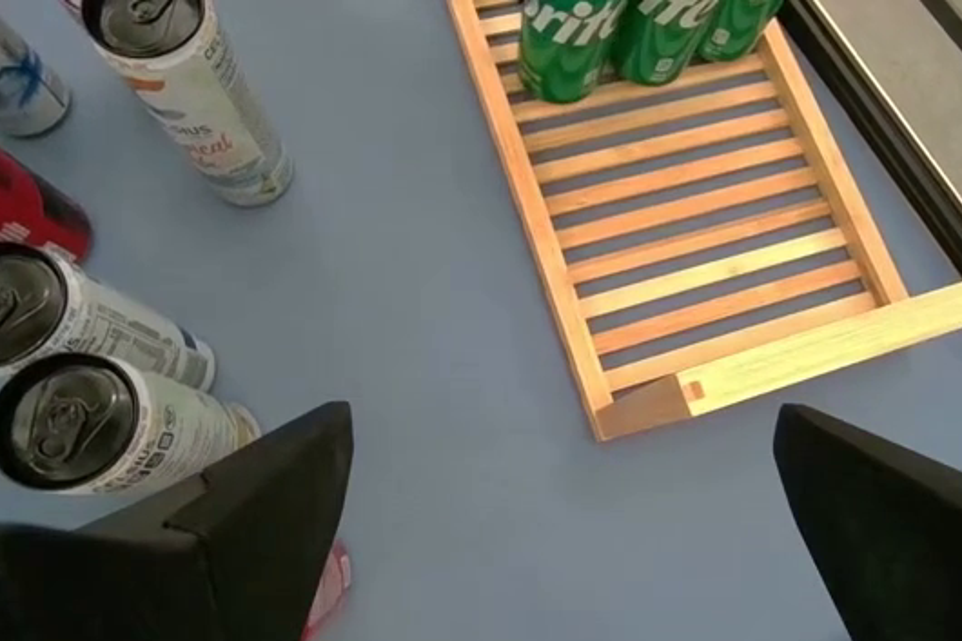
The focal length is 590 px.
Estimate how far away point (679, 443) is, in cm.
40.2
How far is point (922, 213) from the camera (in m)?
0.471
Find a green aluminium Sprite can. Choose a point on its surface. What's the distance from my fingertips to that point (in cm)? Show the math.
Where the fingertips would meet: pixel (574, 430), depth ≈ 10.9 cm
Green aluminium Sprite can: pixel (550, 48), depth ≈ 41.1 cm
Ahead = object depth - fingertip depth = 41.1 - 10.9 = 30.2 cm
Right of the fingertips ≈ 1.3 cm
Down from the fingertips ≈ -21.5 cm
Straight-line distance = √(ahead² + right² + down²) = √(30.2² + 1.3² + (-21.5)²) = 37.1 cm
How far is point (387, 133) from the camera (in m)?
0.444
